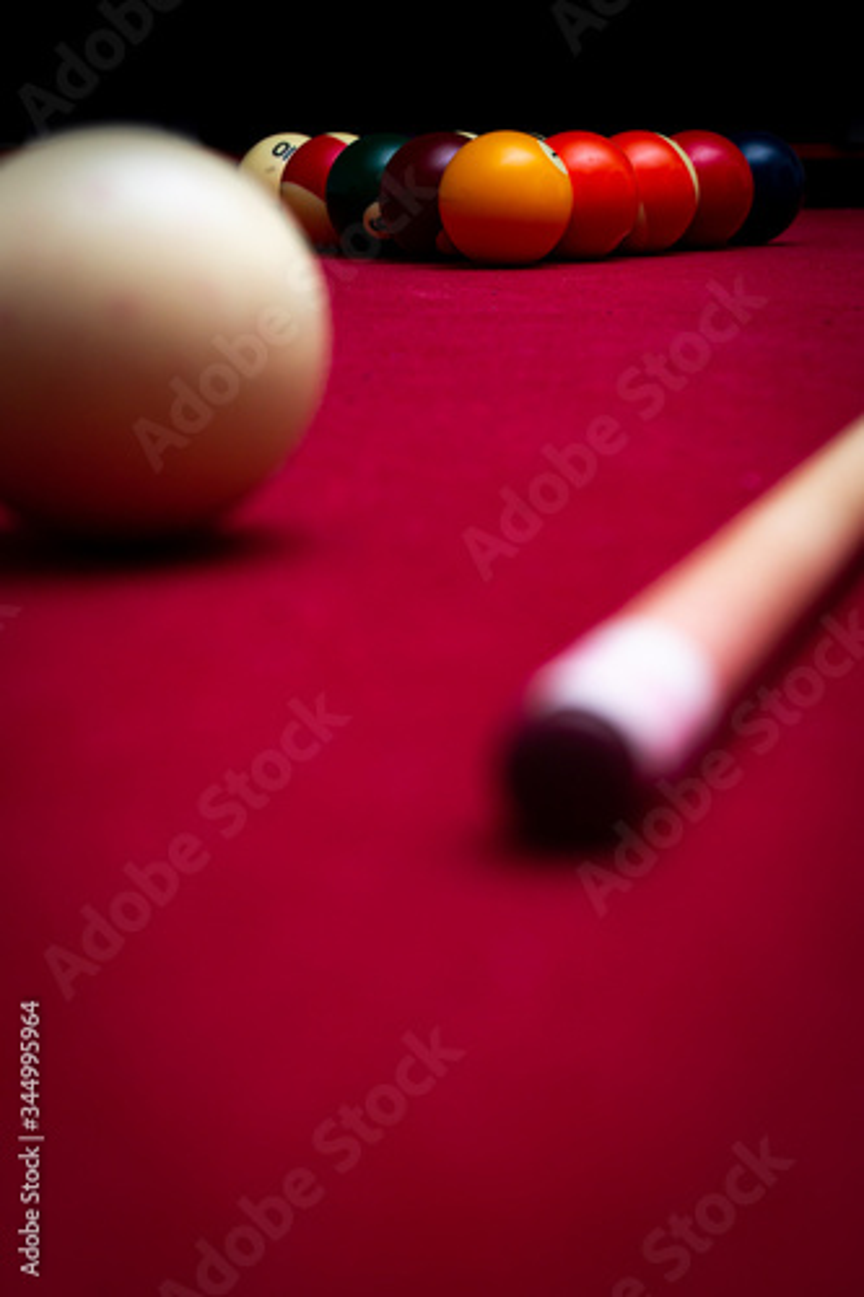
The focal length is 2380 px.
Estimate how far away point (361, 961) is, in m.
0.518
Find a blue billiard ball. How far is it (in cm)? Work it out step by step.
Pixel: (771, 185)
Endpoints: (766, 242), (769, 133)
Span in the image = √((769 - 766)² + (242 - 133)²) = 109 px
Actual span ≈ 5.4 cm
Depth = focal length · actual span / span in the image = 2380 · 5.4 / 109 = 117.9 cm
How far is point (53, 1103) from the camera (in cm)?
50.3
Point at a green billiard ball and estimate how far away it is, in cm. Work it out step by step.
Pixel: (361, 193)
Endpoints: (351, 255), (369, 136)
Span in the image = √((369 - 351)² + (255 - 136)²) = 120 px
Actual span ≈ 5.7 cm
Depth = focal length · actual span / span in the image = 2380 · 5.7 / 120 = 113.0 cm
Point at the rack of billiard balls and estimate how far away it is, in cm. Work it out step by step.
Pixel: (533, 193)
Endpoints: (242, 167), (803, 193)
Span in the image = √((803 - 242)² + (193 - 167)²) = 562 px
Actual span ≈ 26.1 cm
Depth = focal length · actual span / span in the image = 2380 · 26.1 / 562 = 110.5 cm
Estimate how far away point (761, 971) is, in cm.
51.8
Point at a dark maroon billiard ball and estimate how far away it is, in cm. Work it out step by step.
Pixel: (419, 190)
Endpoints: (403, 250), (432, 133)
Span in the image = √((432 - 403)² + (250 - 133)²) = 121 px
Actual span ≈ 5.5 cm
Depth = focal length · actual span / span in the image = 2380 · 5.5 / 121 = 108.2 cm
